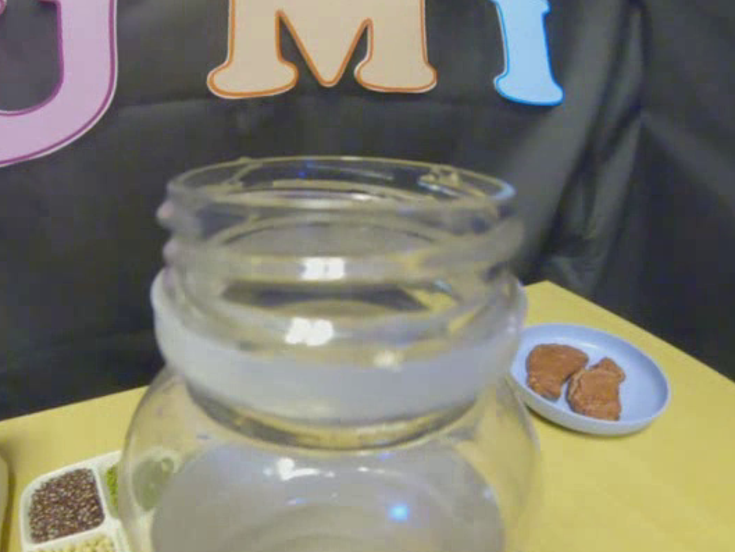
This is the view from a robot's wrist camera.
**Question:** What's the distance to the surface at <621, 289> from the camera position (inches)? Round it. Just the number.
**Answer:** 39

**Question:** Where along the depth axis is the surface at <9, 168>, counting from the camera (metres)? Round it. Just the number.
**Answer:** 0.38

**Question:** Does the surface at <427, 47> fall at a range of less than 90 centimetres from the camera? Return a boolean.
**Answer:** true

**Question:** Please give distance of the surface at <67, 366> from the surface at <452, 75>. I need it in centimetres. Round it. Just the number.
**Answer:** 73

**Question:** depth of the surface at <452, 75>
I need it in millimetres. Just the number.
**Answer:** 643

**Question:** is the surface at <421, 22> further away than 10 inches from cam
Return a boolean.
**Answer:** true

